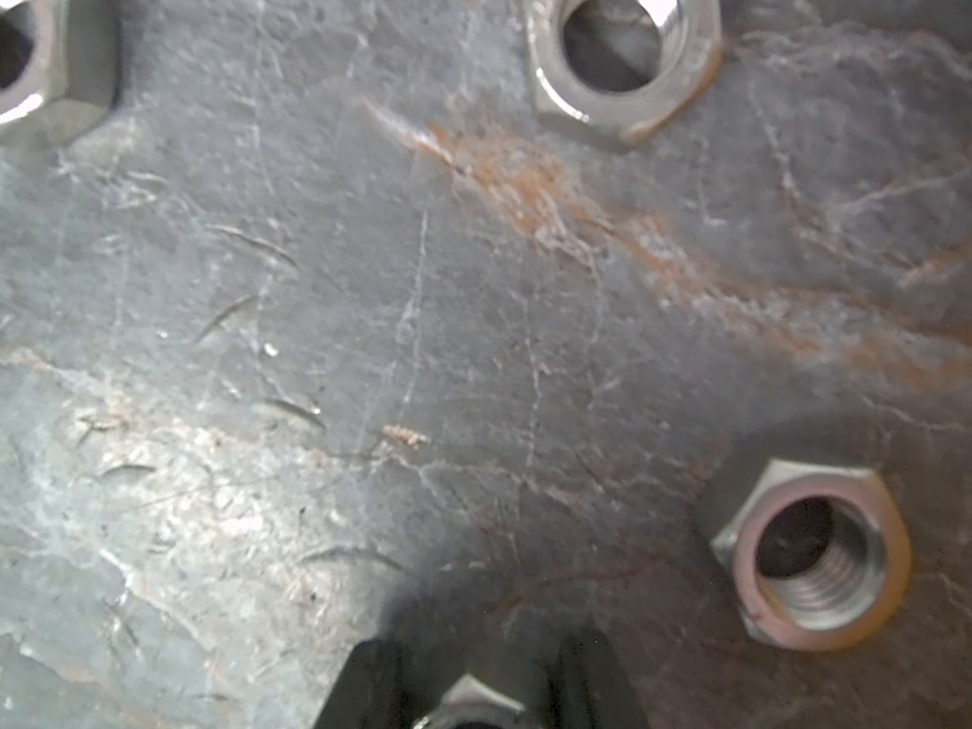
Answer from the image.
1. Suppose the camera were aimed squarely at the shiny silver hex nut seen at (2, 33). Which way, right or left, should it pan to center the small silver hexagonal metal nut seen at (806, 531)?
right
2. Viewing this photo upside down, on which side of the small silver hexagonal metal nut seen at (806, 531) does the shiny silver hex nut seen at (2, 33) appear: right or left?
right
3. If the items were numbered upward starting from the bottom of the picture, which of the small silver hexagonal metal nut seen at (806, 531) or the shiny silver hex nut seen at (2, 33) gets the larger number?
the shiny silver hex nut
